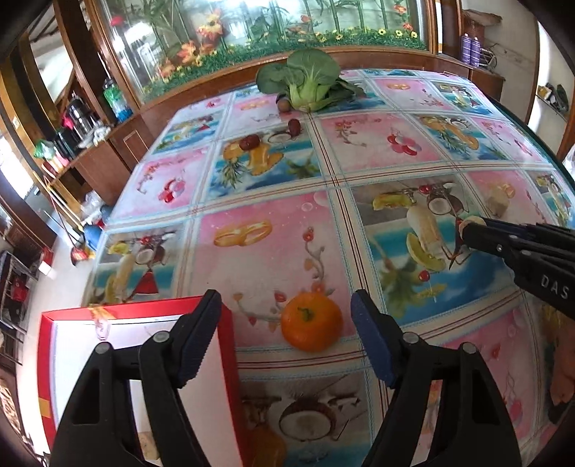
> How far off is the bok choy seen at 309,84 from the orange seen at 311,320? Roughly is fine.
The distance is about 30 centimetres.
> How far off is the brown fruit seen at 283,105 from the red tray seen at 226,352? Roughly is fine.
The distance is about 33 centimetres.
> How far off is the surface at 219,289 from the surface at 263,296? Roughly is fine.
The distance is about 4 centimetres.
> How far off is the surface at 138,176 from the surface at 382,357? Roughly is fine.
The distance is about 37 centimetres.
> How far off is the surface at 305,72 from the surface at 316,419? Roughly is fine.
The distance is about 38 centimetres.
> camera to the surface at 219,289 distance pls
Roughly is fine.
It's 16 centimetres away.
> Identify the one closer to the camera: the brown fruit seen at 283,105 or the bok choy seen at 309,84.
It's the bok choy.
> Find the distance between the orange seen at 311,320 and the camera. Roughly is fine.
I'd estimate 11 centimetres.
